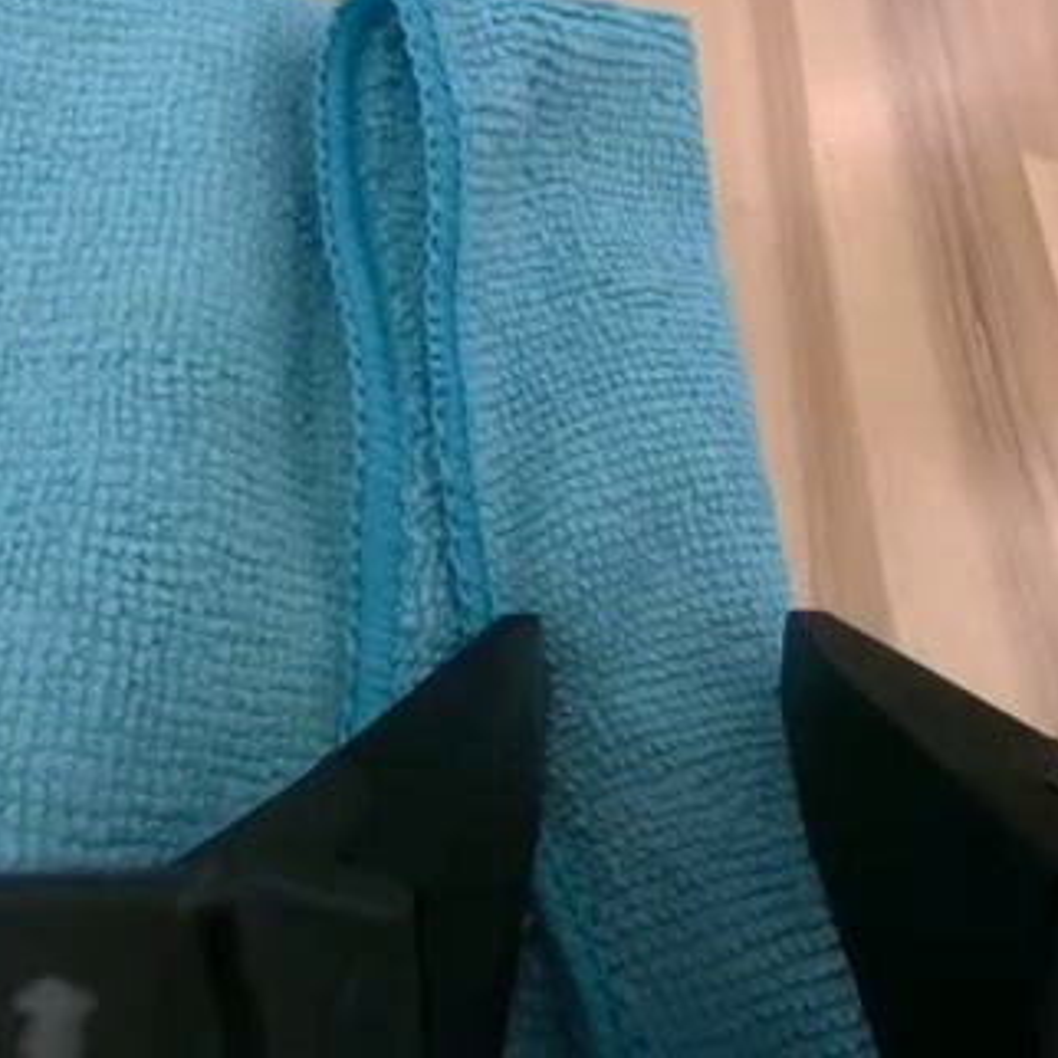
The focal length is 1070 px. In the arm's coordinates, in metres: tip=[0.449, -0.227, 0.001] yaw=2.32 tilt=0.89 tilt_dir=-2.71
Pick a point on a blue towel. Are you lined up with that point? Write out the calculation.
Blue towel: pixel (119, 336)
Spot straight below the gripper: (653, 663)
Error right in the image: about -0.056 m
Error up in the image: about 0.026 m
Image right, in the arm's axes = (cos(yaw), sin(yaw)) = (cos(2.32), sin(2.32)) = (-0.681, 0.732)
Image up, in the arm's axes = (-sin(yaw), cos(yaw)) = (-0.732, -0.681)
Move = error right * image right + error up * image up = -0.056 * (-0.681, 0.732) + 0.026 * (-0.732, -0.681) = (0.019, -0.059) m
New position = tip + move = (0.449, -0.227) + (0.019, -0.059) = (0.468, -0.286) m
Length of the move = sqrt(0.019^2 + (-0.059)^2) = 0.062 m
Lined up (within 0.02 m)? 0.062 >= 0.02, so no
